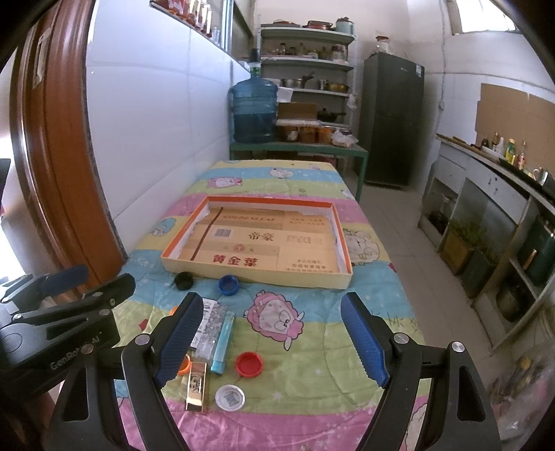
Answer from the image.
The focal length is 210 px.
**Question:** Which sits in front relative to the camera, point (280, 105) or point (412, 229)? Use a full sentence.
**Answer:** Out of point (280, 105) and point (412, 229), closest to the camera is point (280, 105).

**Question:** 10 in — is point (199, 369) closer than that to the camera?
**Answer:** Yes

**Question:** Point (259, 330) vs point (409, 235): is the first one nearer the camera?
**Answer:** Yes

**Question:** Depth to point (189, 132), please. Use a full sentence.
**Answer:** Looking through the camera, point (189, 132) is about 24.2 in away.

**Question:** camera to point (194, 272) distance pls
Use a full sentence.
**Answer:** The depth of point (194, 272) is 12.7 in.

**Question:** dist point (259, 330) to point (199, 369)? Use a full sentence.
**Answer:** Going straight from point (259, 330) to point (199, 369) covers 3.7 in.

